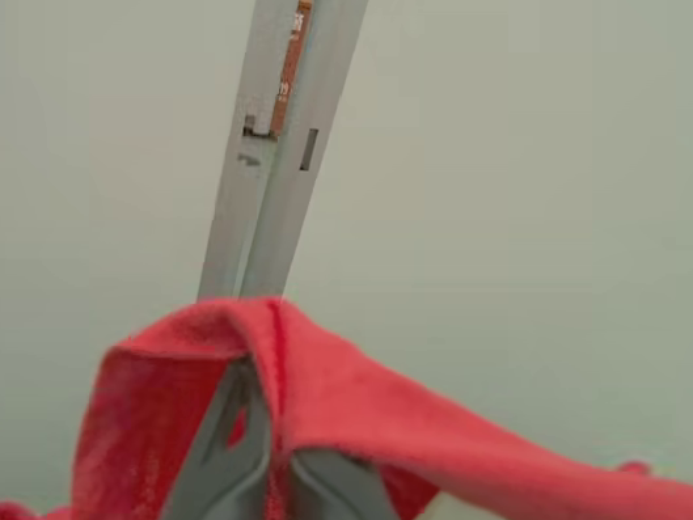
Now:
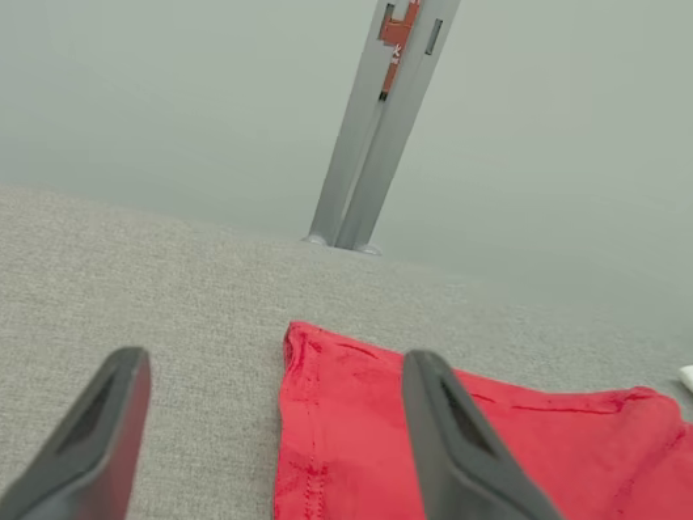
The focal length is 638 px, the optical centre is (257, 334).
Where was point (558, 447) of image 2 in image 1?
out of view
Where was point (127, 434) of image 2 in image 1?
moved
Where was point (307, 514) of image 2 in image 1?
out of view
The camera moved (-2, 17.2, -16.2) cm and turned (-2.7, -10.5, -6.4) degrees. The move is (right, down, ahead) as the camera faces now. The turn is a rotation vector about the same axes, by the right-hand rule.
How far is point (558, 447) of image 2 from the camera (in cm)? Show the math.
In image 1: out of view, so can't triangulate
Estimated depth ~ 28.9 cm
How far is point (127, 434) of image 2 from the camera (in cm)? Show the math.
In image 1: it moved, so can't triangulate
Estimated depth ~ 8.9 cm
